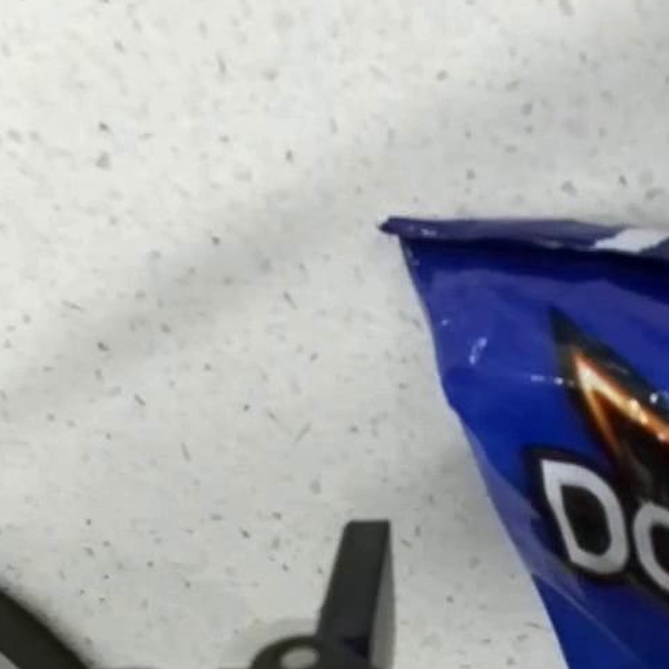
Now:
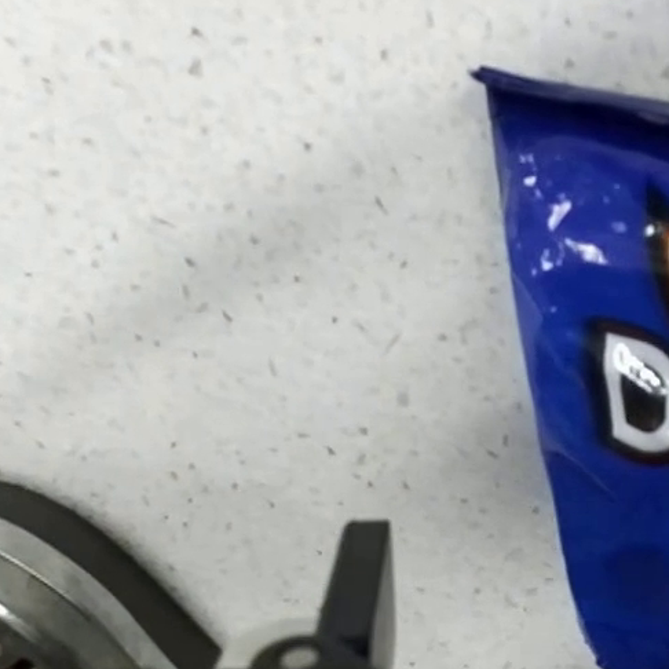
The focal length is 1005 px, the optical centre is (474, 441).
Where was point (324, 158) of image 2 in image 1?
[232, 253]
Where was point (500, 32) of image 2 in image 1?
[402, 140]
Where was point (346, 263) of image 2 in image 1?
[256, 354]
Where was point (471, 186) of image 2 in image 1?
[378, 285]
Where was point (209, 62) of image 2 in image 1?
[117, 156]
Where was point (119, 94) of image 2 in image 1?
[28, 182]
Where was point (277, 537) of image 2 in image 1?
[193, 616]
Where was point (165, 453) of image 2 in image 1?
[81, 530]
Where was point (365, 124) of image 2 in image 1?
[272, 222]
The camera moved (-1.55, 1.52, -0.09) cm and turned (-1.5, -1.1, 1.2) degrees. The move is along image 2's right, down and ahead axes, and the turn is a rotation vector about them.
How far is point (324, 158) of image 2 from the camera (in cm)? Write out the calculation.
Same point in image 1: (232, 253)
Lens distortion: small
With the camera's turn undone = (232, 253) rotated by (1.5, 1.1, -1.2) degrees = (247, 231)
Disparity in x = 247 − 324 = -77 px
Pixels from centre = 247 − 474 = -227 px
Depth = (focal length × move right − pixels from centre × move ahead) / disparity = (1005 × (-1.55) − (-227) × (-0.09)) / (-77) = (-1557.75 − 20.43) / (-77) = -1578.18 / (-77) = 20.5 cm
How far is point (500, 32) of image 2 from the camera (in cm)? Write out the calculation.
Same point in image 1: (402, 140)
Lens distortion: small
With the camera's turn undone = (402, 140) rotated by (1.5, 1.1, -1.2) degrees = (414, 113)
Disparity in x = 414 − 500 = -86 px
Pixels from centre = 414 − 474 = -60 px
Depth = (focal length × move right − pixels from centre × move ahead) / disparity = (1005 × (-1.55) − (-60) × (-0.09)) / (-86) = (-1557.75 − 5.4) / (-86) = -1563.15 / (-86) = 18.2 cm
